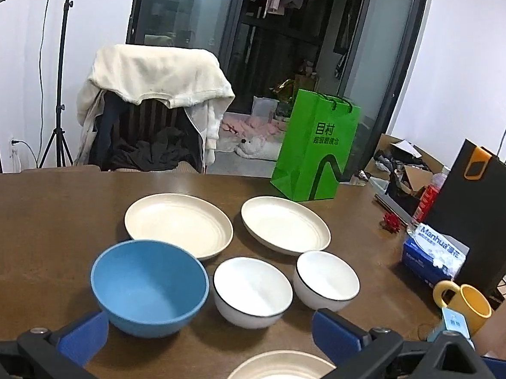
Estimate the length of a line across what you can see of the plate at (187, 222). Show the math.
Physical span: about 20.2 cm
Edges: (129, 207), (231, 239)
Span in the image = sqrt((231 - 129)^2 + (239 - 207)^2) = 107 px
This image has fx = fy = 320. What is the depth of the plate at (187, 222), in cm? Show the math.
Distance = focal length * physical span / span in the image = 320 * 20.2 / 107 = 60.4 cm
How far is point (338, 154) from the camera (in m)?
0.790
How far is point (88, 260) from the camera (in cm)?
50.0
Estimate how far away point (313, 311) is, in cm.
50.5
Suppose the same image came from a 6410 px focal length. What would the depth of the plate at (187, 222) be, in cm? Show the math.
Distance = focal length * physical span / span in the image = 6410 * 20.2 / 107 = 1210.1 cm
